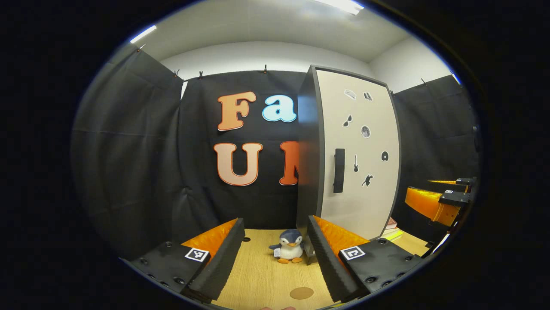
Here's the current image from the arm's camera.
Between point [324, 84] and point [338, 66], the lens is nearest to point [324, 84].
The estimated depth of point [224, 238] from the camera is 0.10 metres.
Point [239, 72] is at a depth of 0.90 metres.
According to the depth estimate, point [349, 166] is 0.39 metres from the camera.
